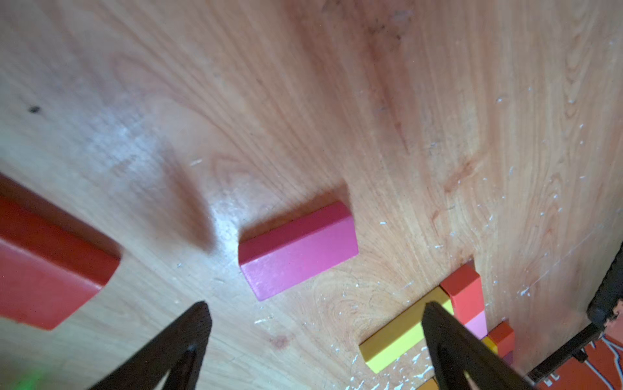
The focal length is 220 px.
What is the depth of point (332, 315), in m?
0.163
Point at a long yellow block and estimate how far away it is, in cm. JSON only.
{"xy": [394, 339], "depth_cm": 18.7}
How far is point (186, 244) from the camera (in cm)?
10.3
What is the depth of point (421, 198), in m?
0.144
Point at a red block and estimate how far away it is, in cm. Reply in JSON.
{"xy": [461, 285], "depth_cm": 18.9}
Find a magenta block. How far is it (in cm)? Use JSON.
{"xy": [282, 257], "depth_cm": 10.8}
